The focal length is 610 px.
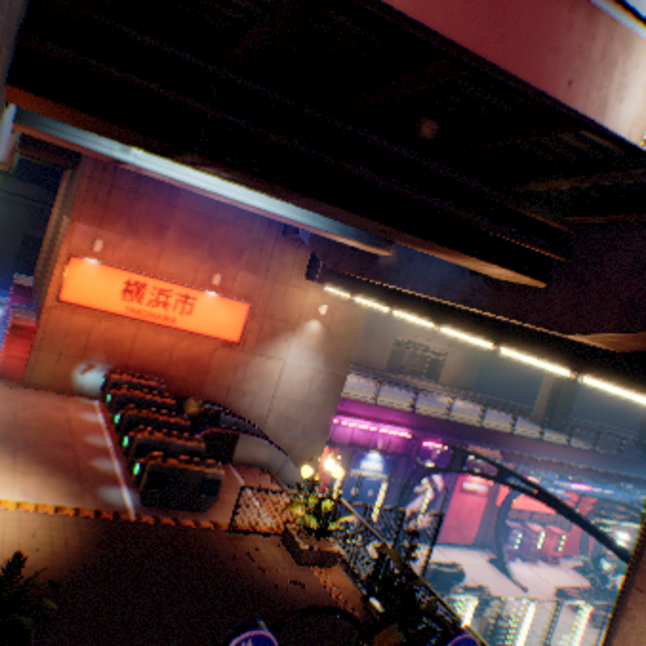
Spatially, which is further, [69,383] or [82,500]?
[69,383]

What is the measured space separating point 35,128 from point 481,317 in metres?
11.0

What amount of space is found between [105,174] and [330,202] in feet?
43.4

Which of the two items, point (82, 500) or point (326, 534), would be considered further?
point (326, 534)

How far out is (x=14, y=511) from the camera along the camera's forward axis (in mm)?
12553

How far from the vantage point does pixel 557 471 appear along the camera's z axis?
32.9 m

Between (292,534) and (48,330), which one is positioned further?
(48,330)

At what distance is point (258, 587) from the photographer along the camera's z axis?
507 inches

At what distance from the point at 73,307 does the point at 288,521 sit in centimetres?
1076

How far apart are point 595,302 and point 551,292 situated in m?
0.98

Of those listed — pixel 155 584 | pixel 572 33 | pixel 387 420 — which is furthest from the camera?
pixel 387 420

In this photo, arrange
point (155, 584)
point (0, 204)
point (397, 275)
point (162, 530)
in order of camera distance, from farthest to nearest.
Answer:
1. point (0, 204)
2. point (397, 275)
3. point (162, 530)
4. point (155, 584)

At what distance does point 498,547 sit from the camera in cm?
3574

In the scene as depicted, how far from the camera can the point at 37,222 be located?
4175cm

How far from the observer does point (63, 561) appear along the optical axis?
37.7 ft

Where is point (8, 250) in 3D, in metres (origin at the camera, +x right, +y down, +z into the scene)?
(-21.97, -5.11, 41.13)

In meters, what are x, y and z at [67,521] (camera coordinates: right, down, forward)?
(-5.43, 4.15, 12.90)

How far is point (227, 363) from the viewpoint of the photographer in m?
23.4

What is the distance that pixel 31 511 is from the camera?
12774 millimetres

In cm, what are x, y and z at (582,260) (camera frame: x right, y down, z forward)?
(465, -117, 1124)

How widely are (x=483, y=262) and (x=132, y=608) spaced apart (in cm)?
876

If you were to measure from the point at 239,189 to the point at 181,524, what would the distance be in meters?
8.02

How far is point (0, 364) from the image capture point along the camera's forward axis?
19966mm
